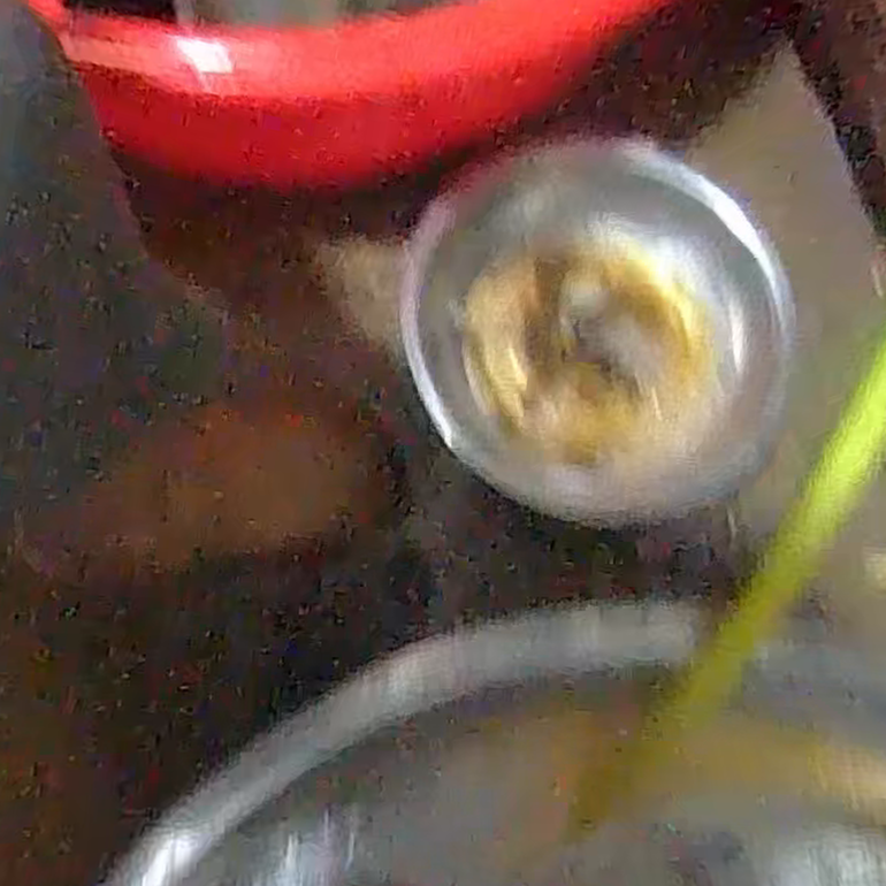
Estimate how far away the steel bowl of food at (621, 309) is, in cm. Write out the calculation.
Opposite edges: (399, 327), (795, 327)
Real size ≈ 27.8 cm
Size in the image = 795 - 399 = 396 px
Focal length ≈ 890 px
Depth = focal length * real size / size in the image = 890 * 27.8 / 396 = 62.5 cm
